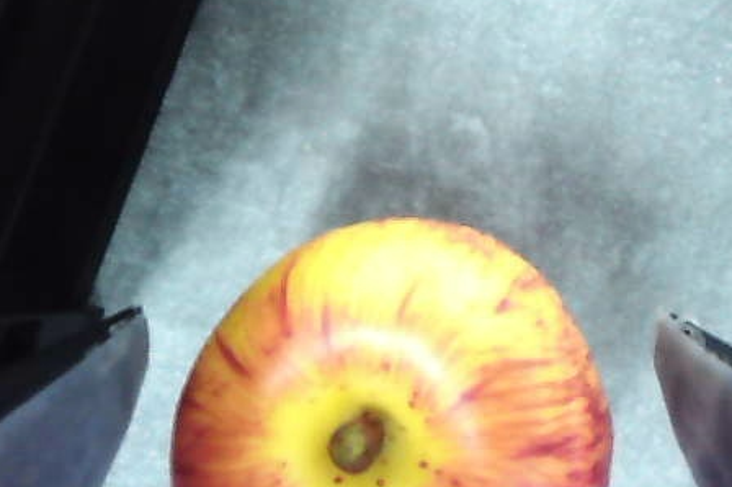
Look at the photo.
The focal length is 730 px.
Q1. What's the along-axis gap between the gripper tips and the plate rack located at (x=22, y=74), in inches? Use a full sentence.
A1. Ignoring sideways offset, the plate rack located at (x=22, y=74) is ahead of the fingertips along the tool axis by 0.6 in.

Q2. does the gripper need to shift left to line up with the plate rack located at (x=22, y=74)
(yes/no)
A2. yes

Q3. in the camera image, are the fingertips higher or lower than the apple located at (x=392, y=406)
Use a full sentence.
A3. In the camera image, the fingertips appear higher than the apple located at (x=392, y=406).

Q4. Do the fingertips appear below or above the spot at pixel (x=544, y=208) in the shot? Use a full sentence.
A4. In the shot, the fingertips are below the spot at pixel (x=544, y=208).

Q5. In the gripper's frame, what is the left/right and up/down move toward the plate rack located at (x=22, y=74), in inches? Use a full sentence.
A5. The sideways and vertical offset from the gripper's axis to the plate rack located at (x=22, y=74) is 2.8 in to the left and 1.7 in up.

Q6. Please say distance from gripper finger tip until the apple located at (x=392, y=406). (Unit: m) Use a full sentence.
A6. Distance from the claw tips to the apple located at (x=392, y=406) is estimated at 0.030 m.

